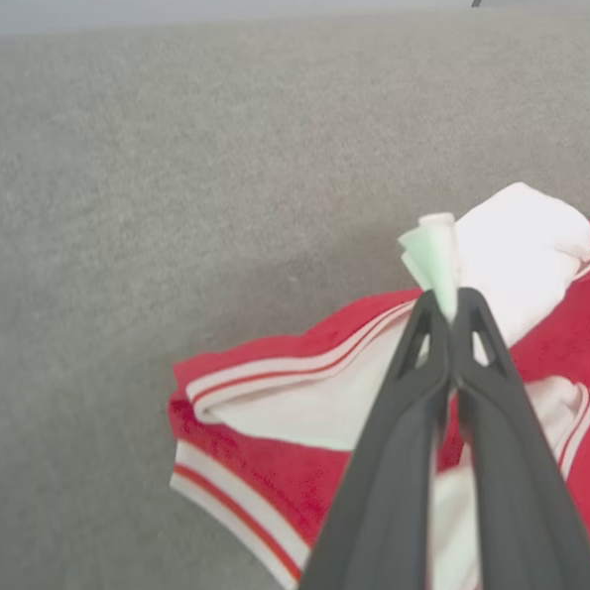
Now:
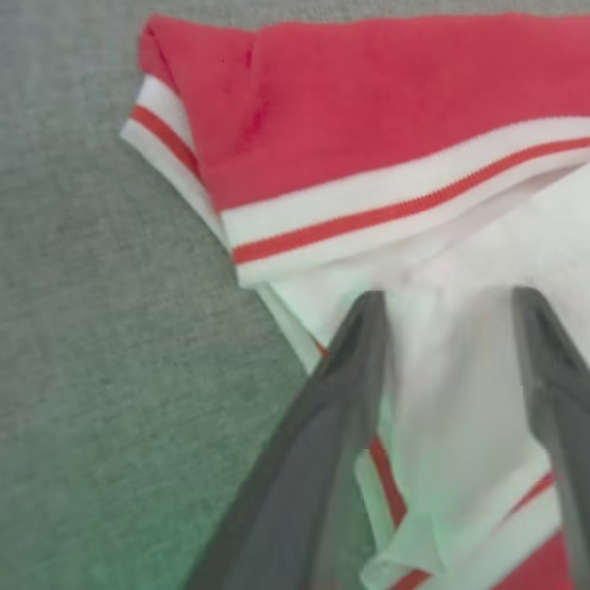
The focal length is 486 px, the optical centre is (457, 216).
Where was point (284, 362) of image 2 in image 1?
out of view
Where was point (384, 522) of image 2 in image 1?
out of view
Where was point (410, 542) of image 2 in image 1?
out of view
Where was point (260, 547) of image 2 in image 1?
on the gripper
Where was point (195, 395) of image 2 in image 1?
out of view
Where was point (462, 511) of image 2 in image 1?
out of view
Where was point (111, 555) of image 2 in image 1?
out of view
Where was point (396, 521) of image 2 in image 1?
out of view
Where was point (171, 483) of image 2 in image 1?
out of view
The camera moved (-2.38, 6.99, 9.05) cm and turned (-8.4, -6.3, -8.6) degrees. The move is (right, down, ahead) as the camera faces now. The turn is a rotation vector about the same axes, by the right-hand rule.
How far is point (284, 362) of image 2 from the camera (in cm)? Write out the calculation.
In image 1: out of view, so can't triangulate
Estimated depth ≈ 10.4 cm
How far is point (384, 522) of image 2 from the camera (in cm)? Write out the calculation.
In image 1: out of view, so can't triangulate
Estimated depth ≈ 10.0 cm
